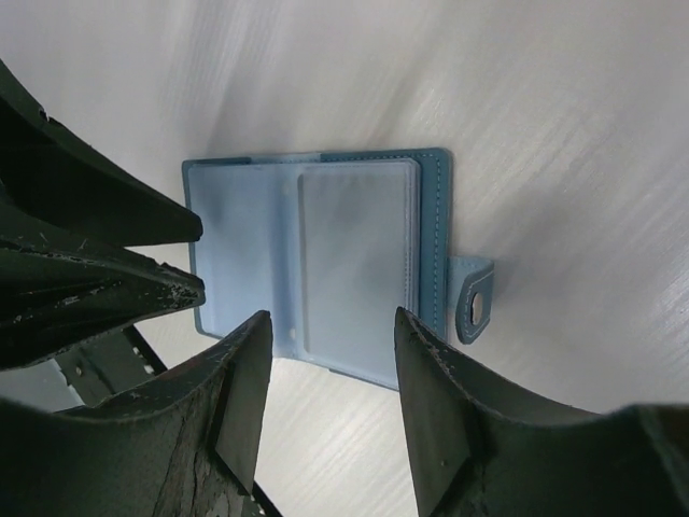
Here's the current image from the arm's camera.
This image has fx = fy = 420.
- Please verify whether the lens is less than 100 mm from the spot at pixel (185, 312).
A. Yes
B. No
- B
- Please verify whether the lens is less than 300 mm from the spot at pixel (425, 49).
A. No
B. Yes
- B
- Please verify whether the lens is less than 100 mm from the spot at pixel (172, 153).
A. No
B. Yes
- A
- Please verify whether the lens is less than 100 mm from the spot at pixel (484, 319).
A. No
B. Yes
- A
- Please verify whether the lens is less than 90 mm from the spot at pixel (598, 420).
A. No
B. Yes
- B
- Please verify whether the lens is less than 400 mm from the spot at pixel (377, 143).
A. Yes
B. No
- A
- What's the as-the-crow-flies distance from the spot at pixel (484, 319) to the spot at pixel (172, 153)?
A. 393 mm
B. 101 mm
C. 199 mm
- C
